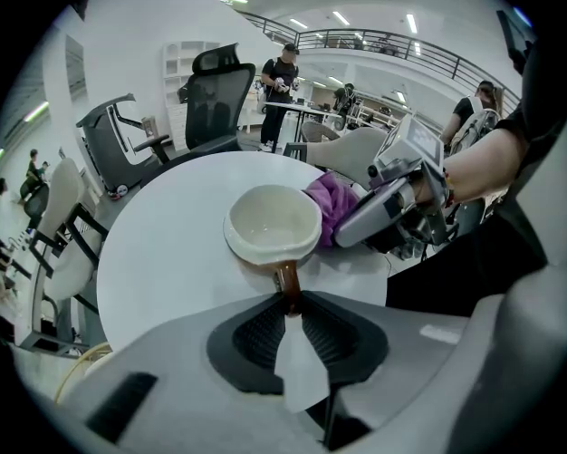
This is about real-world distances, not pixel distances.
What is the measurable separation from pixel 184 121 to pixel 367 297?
305.9 centimetres

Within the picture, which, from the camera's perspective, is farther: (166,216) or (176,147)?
(176,147)

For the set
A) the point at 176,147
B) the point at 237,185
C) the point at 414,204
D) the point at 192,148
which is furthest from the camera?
the point at 176,147

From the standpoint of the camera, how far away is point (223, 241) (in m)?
0.191

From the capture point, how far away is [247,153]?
35.5 cm

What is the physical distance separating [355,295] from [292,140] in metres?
2.755

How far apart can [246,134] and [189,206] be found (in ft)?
10.485

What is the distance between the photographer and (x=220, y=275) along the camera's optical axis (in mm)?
160

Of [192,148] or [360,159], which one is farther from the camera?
[192,148]

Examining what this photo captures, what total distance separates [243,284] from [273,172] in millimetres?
256

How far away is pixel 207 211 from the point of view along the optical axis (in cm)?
22.1

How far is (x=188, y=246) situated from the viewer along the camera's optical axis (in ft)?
0.585

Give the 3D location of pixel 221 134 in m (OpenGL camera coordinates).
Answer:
(-0.396, 0.580, -0.728)

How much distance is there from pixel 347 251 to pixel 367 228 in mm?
79

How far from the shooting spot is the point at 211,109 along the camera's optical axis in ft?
2.103

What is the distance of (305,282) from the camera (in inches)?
6.54

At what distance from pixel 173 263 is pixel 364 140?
2.540ft

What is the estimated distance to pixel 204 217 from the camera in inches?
8.37

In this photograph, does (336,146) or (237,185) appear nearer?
(237,185)

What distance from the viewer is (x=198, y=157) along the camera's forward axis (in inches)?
17.10

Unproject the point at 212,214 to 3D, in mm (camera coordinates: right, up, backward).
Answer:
(-121, 21, -219)

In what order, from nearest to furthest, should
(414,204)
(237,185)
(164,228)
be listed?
(414,204)
(164,228)
(237,185)

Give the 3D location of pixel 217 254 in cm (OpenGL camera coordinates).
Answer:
(-9.1, -3.7, -17.8)
